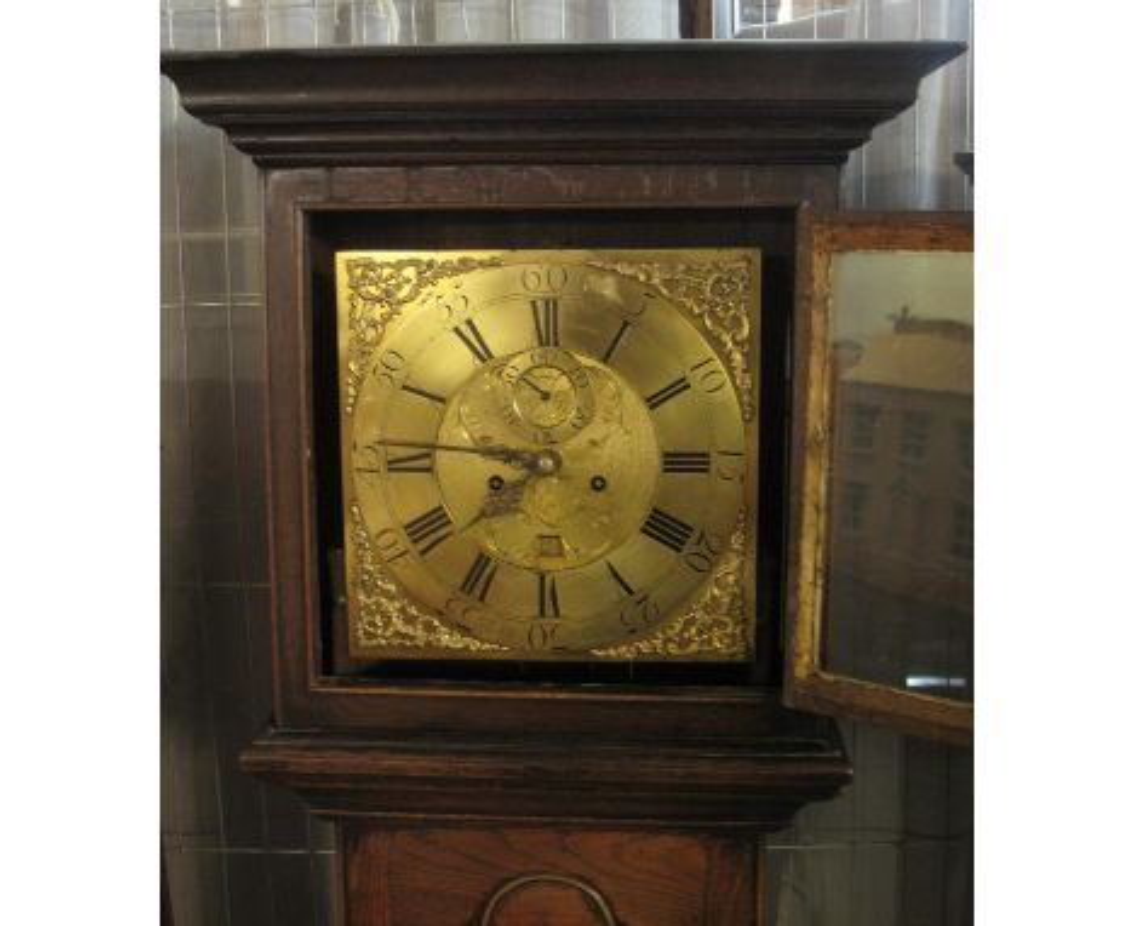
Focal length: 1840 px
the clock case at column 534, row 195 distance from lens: 1.27 metres
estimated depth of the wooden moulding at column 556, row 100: 1.23 metres
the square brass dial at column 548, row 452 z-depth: 1.32 metres
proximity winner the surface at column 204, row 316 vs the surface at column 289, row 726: the surface at column 289, row 726
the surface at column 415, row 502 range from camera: 1.33 metres
